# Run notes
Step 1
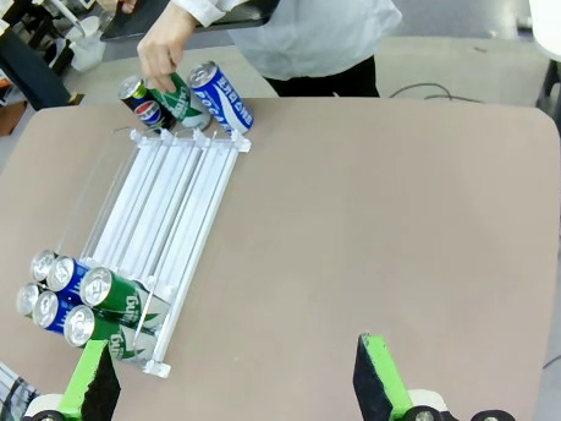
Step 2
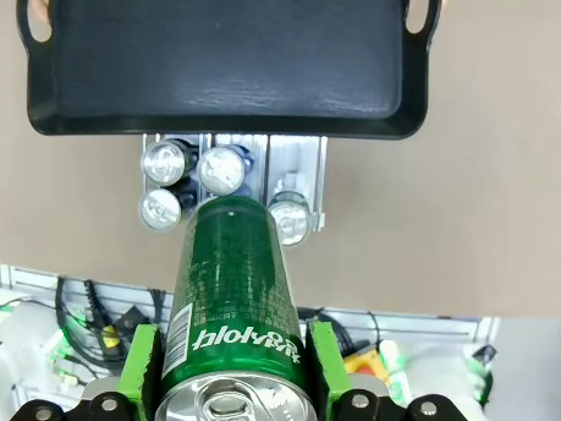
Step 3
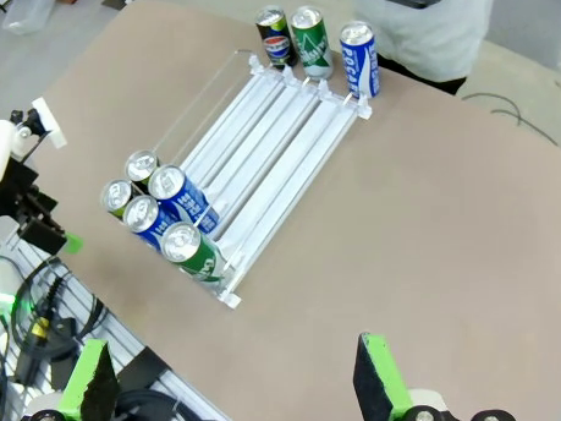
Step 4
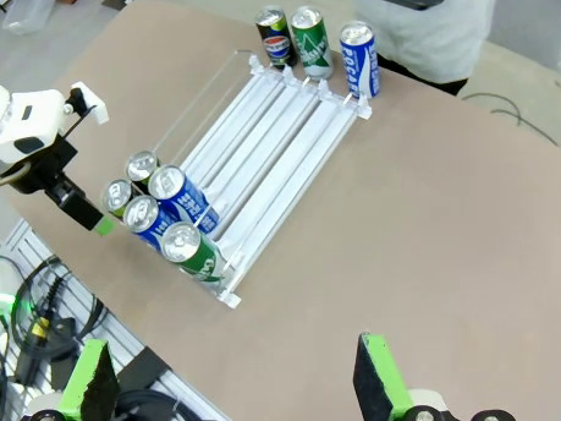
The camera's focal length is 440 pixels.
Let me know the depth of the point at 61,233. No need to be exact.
76 centimeters
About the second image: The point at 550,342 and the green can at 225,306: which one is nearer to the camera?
the green can at 225,306
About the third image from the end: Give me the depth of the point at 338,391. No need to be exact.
10 centimeters
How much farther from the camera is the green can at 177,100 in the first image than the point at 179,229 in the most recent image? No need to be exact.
16 centimeters
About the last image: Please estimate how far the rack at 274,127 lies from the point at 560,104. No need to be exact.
151 centimeters
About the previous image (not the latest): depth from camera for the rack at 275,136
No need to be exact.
72 centimeters
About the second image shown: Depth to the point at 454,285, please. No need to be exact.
63 centimeters
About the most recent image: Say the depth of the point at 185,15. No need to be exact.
93 centimeters
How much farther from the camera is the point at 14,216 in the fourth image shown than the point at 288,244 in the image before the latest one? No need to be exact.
139 centimeters
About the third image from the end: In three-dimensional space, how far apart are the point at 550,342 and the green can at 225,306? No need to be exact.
197 centimeters
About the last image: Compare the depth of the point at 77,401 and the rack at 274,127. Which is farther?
the rack at 274,127
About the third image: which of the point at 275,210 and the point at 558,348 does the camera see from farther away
the point at 275,210
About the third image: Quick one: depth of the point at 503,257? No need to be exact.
56 centimeters
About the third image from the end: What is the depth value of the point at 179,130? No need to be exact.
41 centimeters
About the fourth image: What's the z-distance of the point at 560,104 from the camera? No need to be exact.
159 centimeters
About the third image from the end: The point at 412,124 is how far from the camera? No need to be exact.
39 centimeters
